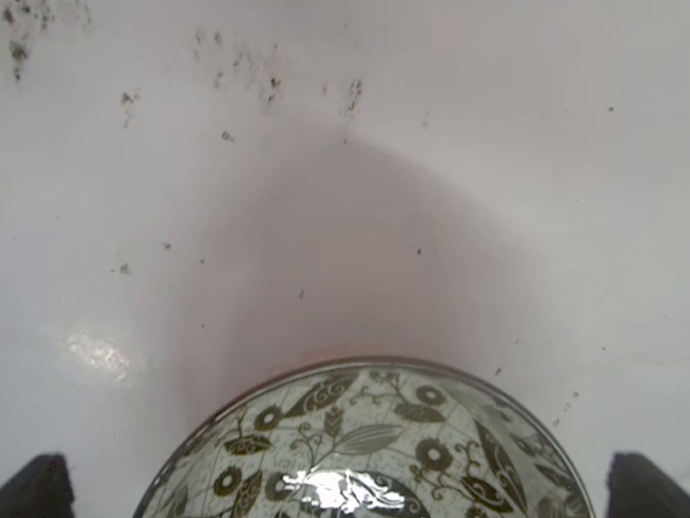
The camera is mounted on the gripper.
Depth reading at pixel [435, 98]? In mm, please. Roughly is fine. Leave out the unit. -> 175
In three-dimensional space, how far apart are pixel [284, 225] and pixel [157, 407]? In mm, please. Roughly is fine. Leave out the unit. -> 68
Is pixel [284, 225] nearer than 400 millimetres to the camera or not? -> Yes
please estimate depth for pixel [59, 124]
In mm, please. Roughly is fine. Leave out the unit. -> 165
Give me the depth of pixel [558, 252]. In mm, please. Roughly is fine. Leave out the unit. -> 193
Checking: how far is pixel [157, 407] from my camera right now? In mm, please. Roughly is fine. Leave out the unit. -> 191
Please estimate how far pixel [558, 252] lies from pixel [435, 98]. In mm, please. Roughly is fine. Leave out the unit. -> 64
